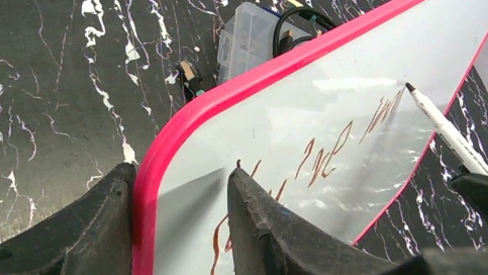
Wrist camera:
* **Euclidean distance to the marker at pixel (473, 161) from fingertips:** 9 inches
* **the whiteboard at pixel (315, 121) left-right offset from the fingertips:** 2 inches right
